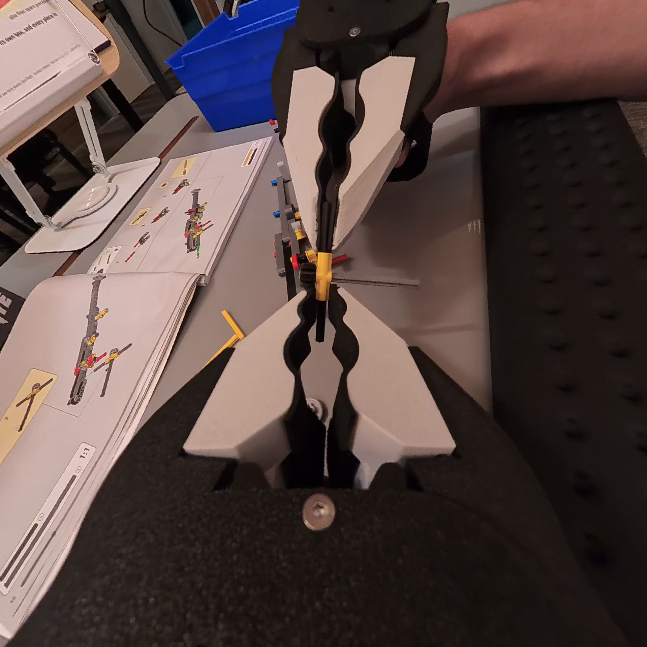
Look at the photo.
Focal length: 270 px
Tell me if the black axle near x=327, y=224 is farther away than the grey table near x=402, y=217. no
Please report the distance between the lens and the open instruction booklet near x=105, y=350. 0.253 metres
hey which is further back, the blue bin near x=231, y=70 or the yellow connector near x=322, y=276 the blue bin
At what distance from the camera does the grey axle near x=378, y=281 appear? 0.207 metres
